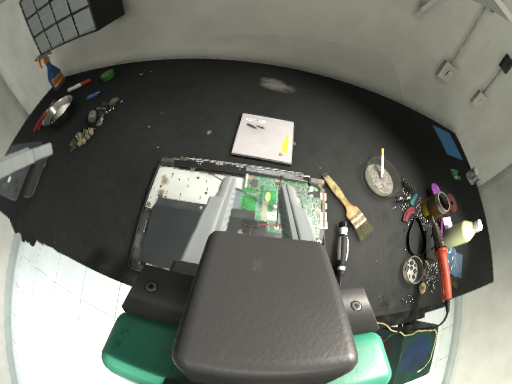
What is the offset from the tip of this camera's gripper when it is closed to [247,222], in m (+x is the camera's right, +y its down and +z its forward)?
(-0.016, 0.054, 0.171)

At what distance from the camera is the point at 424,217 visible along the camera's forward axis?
400 mm

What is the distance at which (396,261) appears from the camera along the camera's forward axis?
346mm

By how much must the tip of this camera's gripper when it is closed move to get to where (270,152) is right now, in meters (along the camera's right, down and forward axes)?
(0.030, -0.083, 0.253)

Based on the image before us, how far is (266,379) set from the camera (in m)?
0.02

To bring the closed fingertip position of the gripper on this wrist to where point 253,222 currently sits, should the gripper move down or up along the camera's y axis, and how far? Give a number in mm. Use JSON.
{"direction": "down", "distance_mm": 54}

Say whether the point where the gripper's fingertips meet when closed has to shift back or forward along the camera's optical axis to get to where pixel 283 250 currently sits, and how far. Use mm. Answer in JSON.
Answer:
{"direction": "back", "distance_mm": 123}

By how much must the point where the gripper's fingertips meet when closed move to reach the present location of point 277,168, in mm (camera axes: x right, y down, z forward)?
(44, -48, 248)

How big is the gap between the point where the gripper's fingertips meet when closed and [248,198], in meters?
0.20

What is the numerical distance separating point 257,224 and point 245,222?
0.02m

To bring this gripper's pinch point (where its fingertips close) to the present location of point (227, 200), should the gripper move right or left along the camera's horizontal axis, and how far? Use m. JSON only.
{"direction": "left", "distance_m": 0.020}

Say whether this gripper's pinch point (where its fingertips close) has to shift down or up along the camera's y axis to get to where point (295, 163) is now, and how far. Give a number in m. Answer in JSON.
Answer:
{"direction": "up", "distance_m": 0.060}

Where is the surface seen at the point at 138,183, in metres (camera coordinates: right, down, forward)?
(-0.249, -0.018, 0.374)

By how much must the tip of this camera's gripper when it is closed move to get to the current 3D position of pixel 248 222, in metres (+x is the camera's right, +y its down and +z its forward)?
(-0.014, 0.054, 0.171)

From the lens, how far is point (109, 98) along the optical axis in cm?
49.0

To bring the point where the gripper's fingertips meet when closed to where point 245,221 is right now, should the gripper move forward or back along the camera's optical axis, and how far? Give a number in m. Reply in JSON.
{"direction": "forward", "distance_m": 0.172}

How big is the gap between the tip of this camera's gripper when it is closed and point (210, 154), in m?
0.28

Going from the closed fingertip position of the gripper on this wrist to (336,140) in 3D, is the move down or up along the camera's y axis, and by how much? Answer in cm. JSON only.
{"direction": "up", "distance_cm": 13.0}
